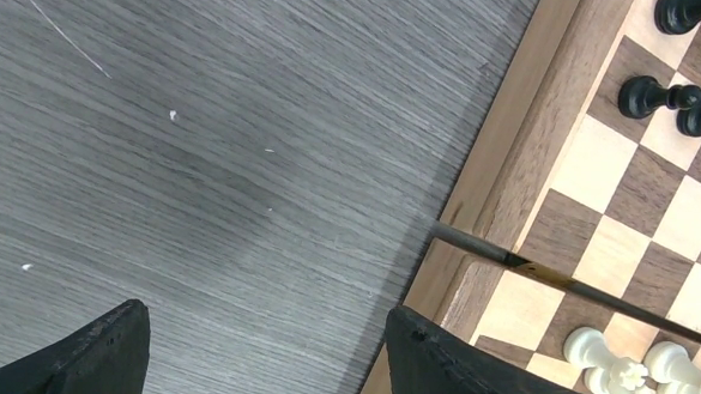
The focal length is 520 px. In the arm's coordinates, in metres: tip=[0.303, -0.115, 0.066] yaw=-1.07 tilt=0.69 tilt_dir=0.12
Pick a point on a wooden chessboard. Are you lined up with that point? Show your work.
Wooden chessboard: at (600, 193)
Spot straight below the gripper: (227, 266)
Gap right in the picture ≈ 0.143 m
Gap up in the picture ≈ 0.026 m
Picture right, in the arm's axes = (cos(yaw), sin(yaw)) = (cos(-1.07), sin(-1.07)) = (0.480, -0.877)
Picture up, in the arm's axes = (-sin(yaw), cos(yaw)) = (0.877, 0.480)
Move = gap right × picture right + gap up × picture up = 0.143 × (0.480, -0.877) + 0.026 × (0.877, 0.480) = (0.091, -0.113) m
Goal = tip + move = (0.303, -0.115) + (0.091, -0.113) = (0.394, -0.228) m
Distance to move = √(0.091² + (-0.113)²) = 0.145 m
Lined up (within 0.02 m)? 0.145 ≥ 0.02, so no
